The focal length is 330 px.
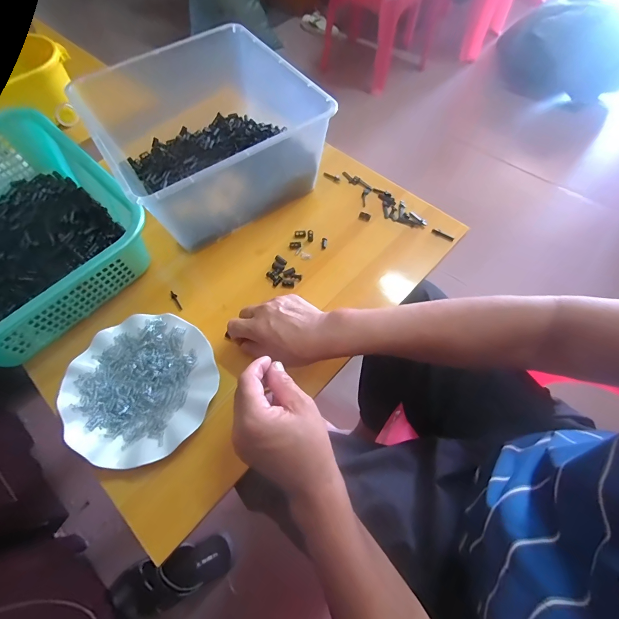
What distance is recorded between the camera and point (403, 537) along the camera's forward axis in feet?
1.23

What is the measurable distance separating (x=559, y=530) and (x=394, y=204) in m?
0.45

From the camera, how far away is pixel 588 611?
21.6 centimetres

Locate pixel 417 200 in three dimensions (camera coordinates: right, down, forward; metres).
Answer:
(0.179, -0.181, 0.549)

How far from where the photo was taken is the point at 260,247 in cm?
52.8

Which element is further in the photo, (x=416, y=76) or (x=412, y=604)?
(x=416, y=76)

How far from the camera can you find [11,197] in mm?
564

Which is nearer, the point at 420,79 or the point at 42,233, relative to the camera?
the point at 42,233

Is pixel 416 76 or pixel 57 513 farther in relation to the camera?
pixel 416 76

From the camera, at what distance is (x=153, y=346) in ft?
1.42

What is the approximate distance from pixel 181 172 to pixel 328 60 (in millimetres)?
1618

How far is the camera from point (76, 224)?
1.663 ft

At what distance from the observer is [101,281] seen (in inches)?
17.22

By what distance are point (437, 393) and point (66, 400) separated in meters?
0.52

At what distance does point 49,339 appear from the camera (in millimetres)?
439

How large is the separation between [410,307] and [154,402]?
32.5 cm

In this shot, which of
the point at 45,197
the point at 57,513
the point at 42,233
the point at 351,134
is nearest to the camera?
the point at 42,233

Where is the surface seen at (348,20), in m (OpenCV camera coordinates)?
(0.184, -1.359, 1.559)

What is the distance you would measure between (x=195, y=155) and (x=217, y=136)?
59 millimetres

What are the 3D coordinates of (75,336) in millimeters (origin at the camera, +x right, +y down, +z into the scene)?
(-329, 38, 466)

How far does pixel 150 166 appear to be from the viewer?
1.953 feet

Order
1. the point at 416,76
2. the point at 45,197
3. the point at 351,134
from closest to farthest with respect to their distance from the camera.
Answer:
the point at 45,197, the point at 416,76, the point at 351,134

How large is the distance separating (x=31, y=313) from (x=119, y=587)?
66.6 cm
